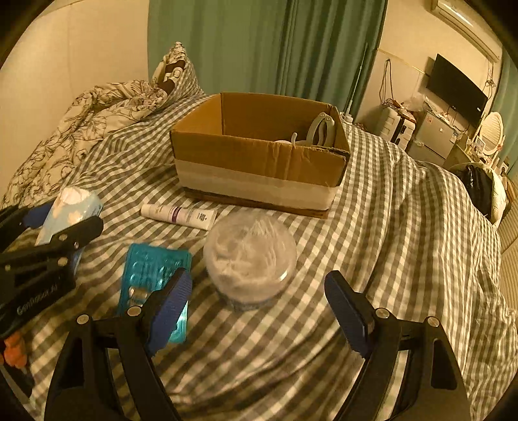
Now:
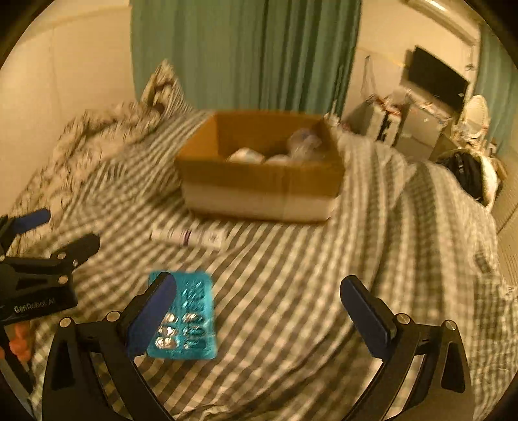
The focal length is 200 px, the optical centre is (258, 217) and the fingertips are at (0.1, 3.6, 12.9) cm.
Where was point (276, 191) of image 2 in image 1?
[272, 175]
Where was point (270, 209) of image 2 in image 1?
[264, 193]
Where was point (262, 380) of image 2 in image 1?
[230, 375]
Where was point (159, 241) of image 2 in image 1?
[147, 216]
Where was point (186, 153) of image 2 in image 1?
[184, 128]
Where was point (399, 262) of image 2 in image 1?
[397, 265]
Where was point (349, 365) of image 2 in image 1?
[326, 370]
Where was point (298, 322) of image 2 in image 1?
[278, 317]
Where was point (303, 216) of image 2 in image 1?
[299, 205]
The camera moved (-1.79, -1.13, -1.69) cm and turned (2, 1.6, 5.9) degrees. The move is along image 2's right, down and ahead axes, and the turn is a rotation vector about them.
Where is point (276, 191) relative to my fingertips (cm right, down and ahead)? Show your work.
Same point in image 1: (272, 175)
Lens distortion: small
Corrected for the turn = (272, 175) rotated by (-2, -1.6, -5.9) degrees = (262, 181)
Disparity in x = 262 - 276 = -14 px
Pixels from centre = 262 - 258 = 4 px
Depth = (focal length * move right - pixels from centre * move ahead) / disparity = (200 * (-1.79) - 4 * (-1.69)) / (-14) = (-358 - (-6.76)) / (-14) = -351.24 / (-14) = 25.1 cm
Right of the camera = (x - centre x) * depth / focal length = (276 - 258) * 25.1 / 200 = 2.3 cm
Down from the camera = (y - centre y) * depth / focal length = (191 - 217) * 25.1 / 200 = -3.3 cm
Offset = (right, down, depth) - fingertips = (2.3, -3.3, 25.1) - (0.1, 3.6, 12.9) = (2.2, -6.9, 12.2) cm
Between the fingers? no
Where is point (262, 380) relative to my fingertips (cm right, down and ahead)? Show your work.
Same point in image 1: (230, 375)
Lens distortion: too large to triangulate
Depth by eye: about 14.9 cm
Right of the camera: about 0.4 cm
Down from the camera: about 16.1 cm
Offset = (right, down, depth) - fingertips = (0.4, 16.1, 14.9) - (0.1, 3.6, 12.9) = (0.3, 12.5, 2.0) cm
Between the fingers? no
